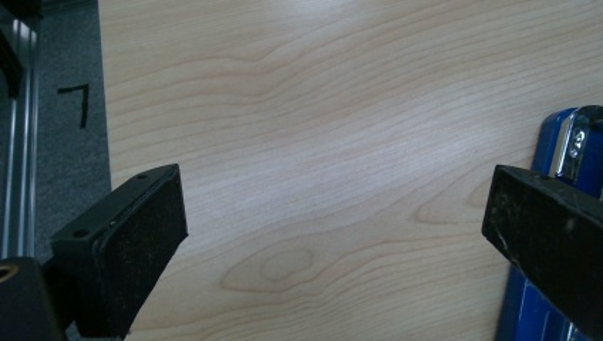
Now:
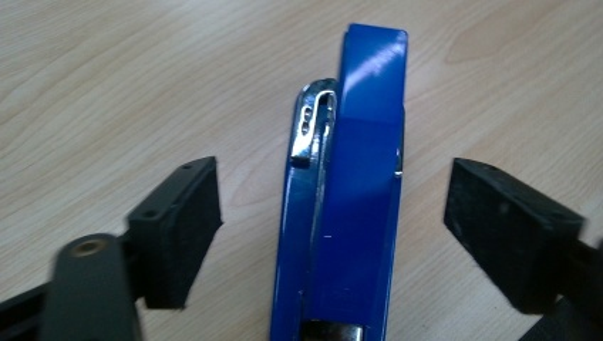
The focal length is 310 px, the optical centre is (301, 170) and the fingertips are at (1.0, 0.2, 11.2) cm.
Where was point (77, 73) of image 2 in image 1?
[334, 44]
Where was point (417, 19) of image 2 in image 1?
out of view
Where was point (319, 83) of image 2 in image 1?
[591, 110]
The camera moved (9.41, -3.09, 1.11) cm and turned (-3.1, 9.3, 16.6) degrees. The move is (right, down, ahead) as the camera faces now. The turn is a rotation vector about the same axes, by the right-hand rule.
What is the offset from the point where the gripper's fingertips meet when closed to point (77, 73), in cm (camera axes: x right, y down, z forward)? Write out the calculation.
In image 1: (334, 44)
Lens distortion: small
With the camera's turn undone = (334, 44) rotated by (3.1, -9.3, -16.6) degrees = (243, 26)
Parallax in x = 243 − 77 = 166 px
Pixels from centre = 243 − 301 = -58 px
Depth = (focal length × move right − pixels from centre × move ahead) ÷ parallax = (310 × 9.41 − (-58) × 1.11) ÷ 166 = (2917.1 − (-64.38)) ÷ 166 = 2981.48 ÷ 166 = 18.0 cm
Right of the camera ≈ -13.2 cm
Down from the camera ≈ -5.8 cm
Offset = (right, down, depth) − fingertips = (-13.2, -5.8, 18.0) − (1.0, 0.2, 11.2) = (-14.2, -6.0, 6.8) cm
Is that point where the fingertips would close? no
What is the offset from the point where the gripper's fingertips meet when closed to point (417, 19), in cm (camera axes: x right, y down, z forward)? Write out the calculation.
In image 1: out of view, so can't triangulate
Depth by eye ≈ 19.2 cm
Right of the camera = (x − centre x) × depth ÷ focal length = (417 − 301) × 19.2 ÷ 310 = 7.2 cm
Down from the camera = (y − centre y) × depth ÷ focal length = (19 − 170) × 19.2 ÷ 310 = -9.4 cm
Offset = (right, down, depth) − fingertips = (7.2, -9.4, 19.2) − (1.0, 0.2, 11.2) = (6.2, -9.6, 8.0) cm
Is that point where the fingertips would close? no
